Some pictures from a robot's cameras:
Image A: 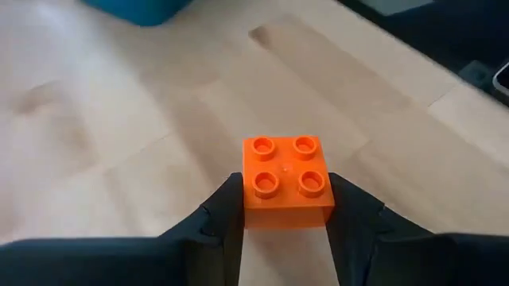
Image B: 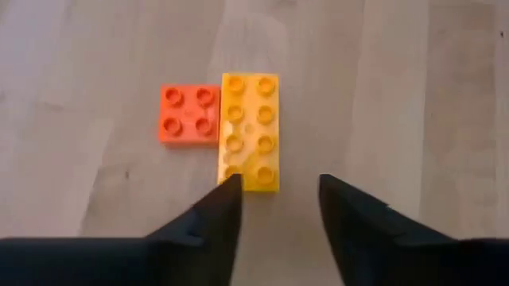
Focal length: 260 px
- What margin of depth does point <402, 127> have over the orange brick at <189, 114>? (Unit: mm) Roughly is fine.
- 27 millimetres
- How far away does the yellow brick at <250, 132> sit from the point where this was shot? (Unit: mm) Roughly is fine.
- 133 millimetres
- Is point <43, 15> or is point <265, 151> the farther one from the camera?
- point <43, 15>
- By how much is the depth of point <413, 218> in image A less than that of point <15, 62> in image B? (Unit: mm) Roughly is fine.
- 20 millimetres
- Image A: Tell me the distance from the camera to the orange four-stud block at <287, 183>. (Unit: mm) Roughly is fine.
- 92 millimetres
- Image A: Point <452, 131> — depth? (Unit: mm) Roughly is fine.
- 160 millimetres
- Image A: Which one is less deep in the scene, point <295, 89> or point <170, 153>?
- point <170, 153>
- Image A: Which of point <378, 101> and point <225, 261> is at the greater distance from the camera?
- point <378, 101>
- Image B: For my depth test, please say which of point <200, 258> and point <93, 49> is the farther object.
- point <93, 49>
